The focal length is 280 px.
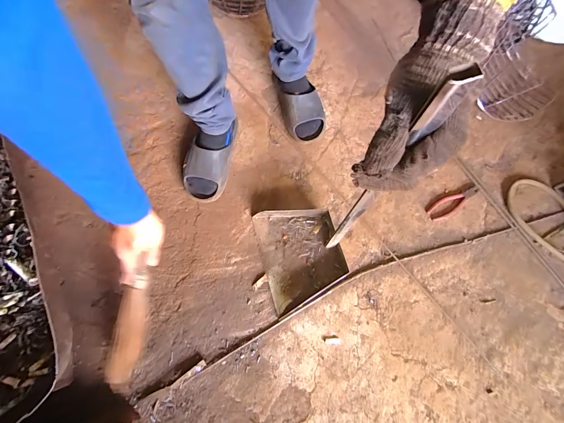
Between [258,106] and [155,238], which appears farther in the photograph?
[258,106]

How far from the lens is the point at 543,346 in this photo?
645mm

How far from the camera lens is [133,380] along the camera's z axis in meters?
0.58

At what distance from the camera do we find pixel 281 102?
32.64 inches

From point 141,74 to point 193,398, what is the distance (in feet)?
3.21

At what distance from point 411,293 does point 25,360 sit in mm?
728

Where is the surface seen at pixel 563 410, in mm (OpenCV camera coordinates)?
(609, 429, 608)

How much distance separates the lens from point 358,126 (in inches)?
32.92

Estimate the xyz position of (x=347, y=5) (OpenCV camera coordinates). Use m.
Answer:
(0.228, -0.714, 0.976)

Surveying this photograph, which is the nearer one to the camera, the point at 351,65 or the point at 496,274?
the point at 496,274

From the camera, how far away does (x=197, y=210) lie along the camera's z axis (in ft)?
2.38

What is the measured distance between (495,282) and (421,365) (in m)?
0.28

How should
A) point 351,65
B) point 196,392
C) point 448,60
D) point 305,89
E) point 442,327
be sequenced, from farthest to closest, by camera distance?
point 351,65, point 305,89, point 442,327, point 196,392, point 448,60

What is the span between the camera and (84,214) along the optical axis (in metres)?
0.70

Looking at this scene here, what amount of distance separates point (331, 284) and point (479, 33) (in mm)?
531

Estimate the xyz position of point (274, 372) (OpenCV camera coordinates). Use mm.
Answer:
(-17, 347, 606)

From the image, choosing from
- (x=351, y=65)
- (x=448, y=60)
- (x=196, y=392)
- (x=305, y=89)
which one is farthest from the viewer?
(x=351, y=65)

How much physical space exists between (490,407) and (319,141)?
0.74 meters

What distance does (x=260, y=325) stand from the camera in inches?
24.98

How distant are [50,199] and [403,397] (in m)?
0.95

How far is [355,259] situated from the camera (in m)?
0.70

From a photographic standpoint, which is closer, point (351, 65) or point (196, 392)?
point (196, 392)

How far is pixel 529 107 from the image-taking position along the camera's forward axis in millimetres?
848
